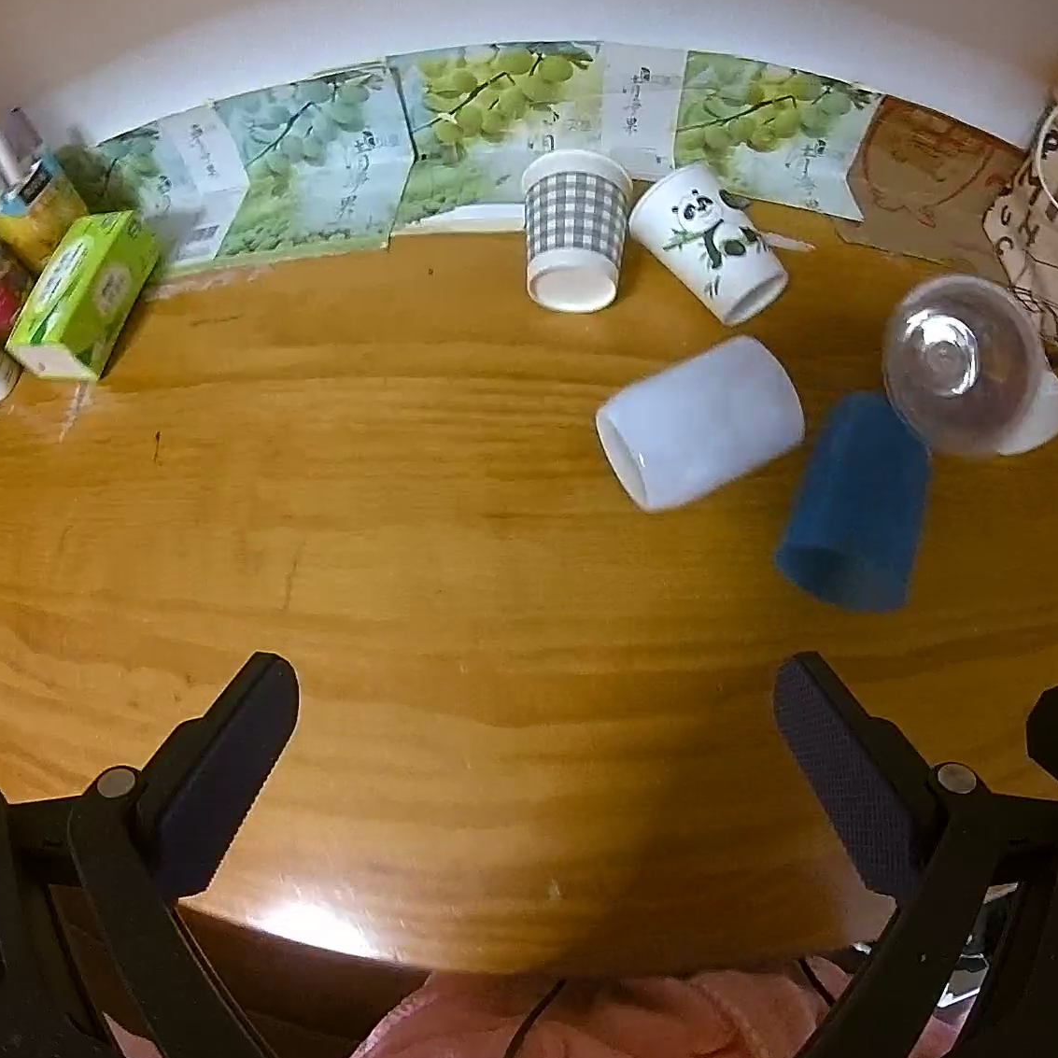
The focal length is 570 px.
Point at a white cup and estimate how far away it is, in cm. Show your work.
Position in the image: (703, 435)
Endpoints: (672, 366), (730, 481)
Apparent size = √((730 - 672)² + (481 - 366)²) = 129 px
Actual size ≈ 6.2 cm
Depth = focal length · actual size / apparent size = 570 · 6.2 / 129 = 27.4 cm
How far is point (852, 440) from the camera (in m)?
0.25
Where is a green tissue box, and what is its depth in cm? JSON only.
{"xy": [82, 295], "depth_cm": 30.6}
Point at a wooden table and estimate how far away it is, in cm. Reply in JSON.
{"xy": [437, 524], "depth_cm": 29.6}
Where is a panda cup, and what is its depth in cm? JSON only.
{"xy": [712, 244], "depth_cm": 29.1}
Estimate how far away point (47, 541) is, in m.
0.30
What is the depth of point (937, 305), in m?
0.22
